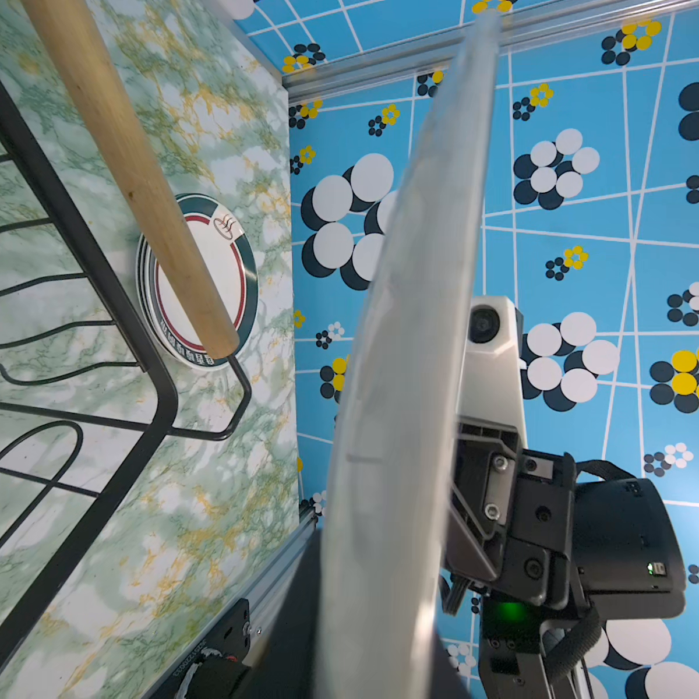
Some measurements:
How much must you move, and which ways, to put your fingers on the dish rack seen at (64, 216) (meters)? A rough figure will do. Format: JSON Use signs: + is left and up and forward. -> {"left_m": 0.13, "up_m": 0.05, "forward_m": 0.11}
